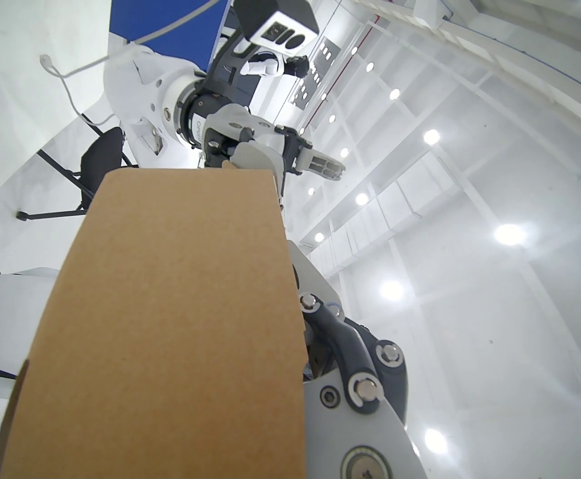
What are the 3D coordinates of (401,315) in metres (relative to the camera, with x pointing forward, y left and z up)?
(3.905, -2.164, -1.272)

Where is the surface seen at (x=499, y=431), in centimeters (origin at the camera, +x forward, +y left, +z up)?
(237.2, -274.8, -235.7)

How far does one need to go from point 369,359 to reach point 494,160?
5.06 meters

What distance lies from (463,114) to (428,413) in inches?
210.53

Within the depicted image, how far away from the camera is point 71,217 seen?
1.85 metres

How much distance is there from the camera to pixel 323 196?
265.59 inches

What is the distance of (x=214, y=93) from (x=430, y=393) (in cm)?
448.4

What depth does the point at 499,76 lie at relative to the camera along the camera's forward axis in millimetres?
3407

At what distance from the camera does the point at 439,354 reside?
326.0cm

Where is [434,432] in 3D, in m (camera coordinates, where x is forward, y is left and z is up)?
(2.936, -2.232, -2.755)

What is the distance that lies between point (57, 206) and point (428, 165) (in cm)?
544.9

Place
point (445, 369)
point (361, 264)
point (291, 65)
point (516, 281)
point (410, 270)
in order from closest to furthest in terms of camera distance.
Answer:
point (291, 65) < point (516, 281) < point (445, 369) < point (410, 270) < point (361, 264)

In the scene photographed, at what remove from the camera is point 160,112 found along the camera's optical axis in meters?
0.21

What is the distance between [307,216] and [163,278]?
7.06 meters

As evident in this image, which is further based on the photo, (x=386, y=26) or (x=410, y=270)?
(x=386, y=26)

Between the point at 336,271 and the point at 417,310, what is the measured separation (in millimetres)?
2054

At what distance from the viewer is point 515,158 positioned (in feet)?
10.35

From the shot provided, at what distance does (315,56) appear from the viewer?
6853 mm

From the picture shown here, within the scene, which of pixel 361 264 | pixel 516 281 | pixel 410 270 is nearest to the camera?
pixel 516 281

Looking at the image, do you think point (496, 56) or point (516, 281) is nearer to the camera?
point (516, 281)

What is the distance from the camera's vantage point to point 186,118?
20.4 centimetres

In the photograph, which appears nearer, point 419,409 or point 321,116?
point 419,409

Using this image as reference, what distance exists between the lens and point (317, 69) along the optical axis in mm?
7122
